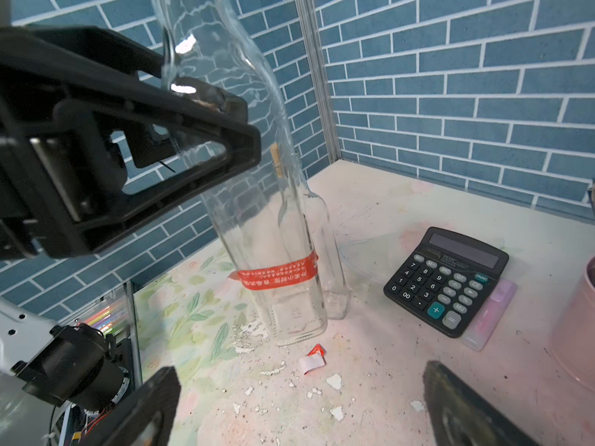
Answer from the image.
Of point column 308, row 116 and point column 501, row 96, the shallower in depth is point column 501, row 96.
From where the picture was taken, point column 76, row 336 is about 346 mm away.
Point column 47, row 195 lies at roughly 76 mm from the camera.
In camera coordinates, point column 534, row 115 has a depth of 435 mm.
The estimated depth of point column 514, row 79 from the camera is 434 mm.
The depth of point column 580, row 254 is 380 mm.
